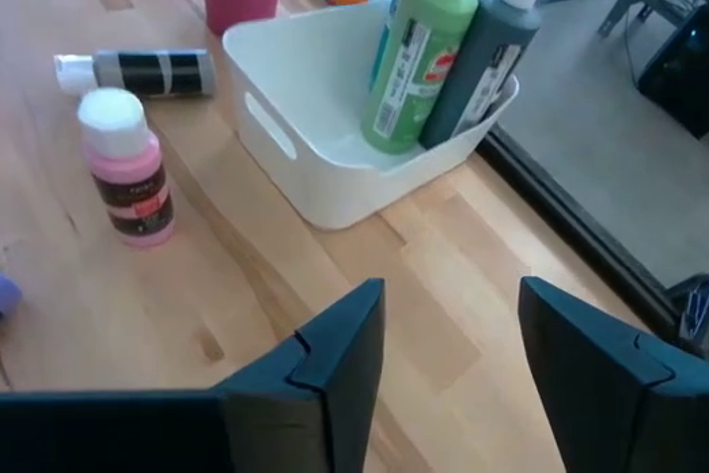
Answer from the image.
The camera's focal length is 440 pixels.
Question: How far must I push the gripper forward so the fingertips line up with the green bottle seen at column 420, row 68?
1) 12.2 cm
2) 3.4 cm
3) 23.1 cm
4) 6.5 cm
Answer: 3) 23.1 cm

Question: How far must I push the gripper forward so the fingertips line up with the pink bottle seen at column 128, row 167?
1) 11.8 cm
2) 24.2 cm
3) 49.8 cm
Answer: 1) 11.8 cm

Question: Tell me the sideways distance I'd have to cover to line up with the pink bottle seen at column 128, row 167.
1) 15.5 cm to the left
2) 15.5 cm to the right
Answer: 1) 15.5 cm to the left

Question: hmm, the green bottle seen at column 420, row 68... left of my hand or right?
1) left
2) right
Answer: 1) left

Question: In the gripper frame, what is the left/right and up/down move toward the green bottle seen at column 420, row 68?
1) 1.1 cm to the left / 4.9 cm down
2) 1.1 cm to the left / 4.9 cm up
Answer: 2) 1.1 cm to the left / 4.9 cm up

